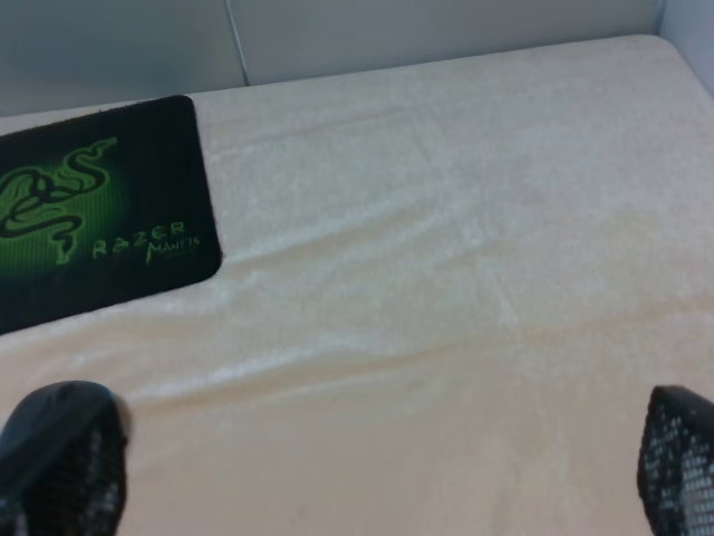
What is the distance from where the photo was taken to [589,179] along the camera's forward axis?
53.2 centimetres

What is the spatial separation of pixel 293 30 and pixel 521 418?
1.349 ft

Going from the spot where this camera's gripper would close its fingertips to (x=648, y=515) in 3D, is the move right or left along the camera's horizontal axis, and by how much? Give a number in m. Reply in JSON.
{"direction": "right", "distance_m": 0.048}

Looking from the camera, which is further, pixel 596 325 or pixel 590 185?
pixel 590 185

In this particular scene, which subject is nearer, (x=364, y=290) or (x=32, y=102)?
(x=364, y=290)

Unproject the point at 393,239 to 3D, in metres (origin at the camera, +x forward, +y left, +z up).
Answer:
(0.508, -0.026, 0.023)

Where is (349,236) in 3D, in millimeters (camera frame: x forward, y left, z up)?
(515, 7, 25)

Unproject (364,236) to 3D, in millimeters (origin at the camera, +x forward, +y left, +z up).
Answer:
(514, -4, 25)

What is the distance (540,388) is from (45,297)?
0.35 metres

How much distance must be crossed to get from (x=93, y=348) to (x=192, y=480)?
0.427 feet

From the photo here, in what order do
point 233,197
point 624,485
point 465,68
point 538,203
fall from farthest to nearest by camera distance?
point 465,68
point 233,197
point 538,203
point 624,485

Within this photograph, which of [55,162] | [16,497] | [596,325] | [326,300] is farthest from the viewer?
[55,162]

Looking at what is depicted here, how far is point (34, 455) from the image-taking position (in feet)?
0.33

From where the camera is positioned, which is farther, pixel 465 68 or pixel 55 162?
pixel 465 68

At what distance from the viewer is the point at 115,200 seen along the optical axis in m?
0.57

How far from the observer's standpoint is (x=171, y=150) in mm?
605

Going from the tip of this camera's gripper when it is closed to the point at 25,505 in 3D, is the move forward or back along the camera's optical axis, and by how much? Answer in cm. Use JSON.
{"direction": "back", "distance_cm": 2.3}

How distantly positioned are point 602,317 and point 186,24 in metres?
0.43

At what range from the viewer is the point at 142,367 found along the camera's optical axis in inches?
17.80

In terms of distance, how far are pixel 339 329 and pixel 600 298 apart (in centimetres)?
17.5

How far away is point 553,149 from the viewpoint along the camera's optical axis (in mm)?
561

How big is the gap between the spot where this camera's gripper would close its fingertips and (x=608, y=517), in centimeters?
28.8

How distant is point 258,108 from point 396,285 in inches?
10.10

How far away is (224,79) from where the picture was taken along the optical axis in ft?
2.16

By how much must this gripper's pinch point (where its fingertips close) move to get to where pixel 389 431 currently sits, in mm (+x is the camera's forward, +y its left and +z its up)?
(284, -16, -66)

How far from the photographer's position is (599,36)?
666mm

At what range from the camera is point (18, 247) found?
53.9 cm
